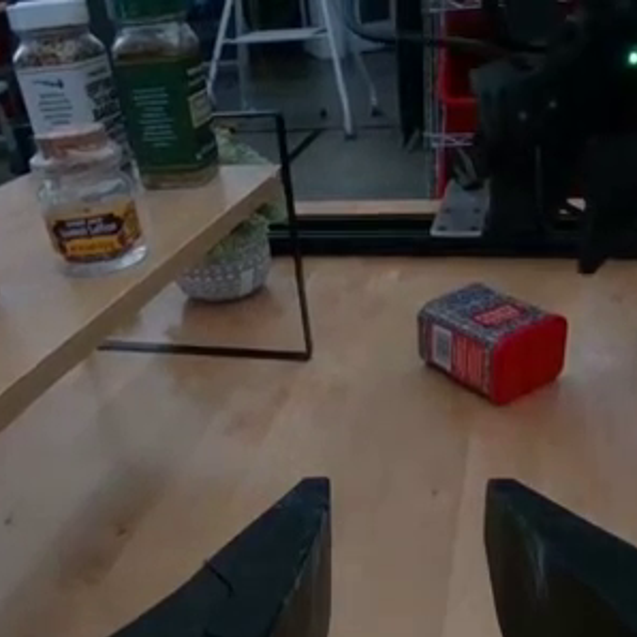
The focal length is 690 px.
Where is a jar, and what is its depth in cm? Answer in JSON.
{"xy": [84, 184], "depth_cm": 30.0}
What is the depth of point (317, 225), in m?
0.749
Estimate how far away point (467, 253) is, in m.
0.679
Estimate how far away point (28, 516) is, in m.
0.404
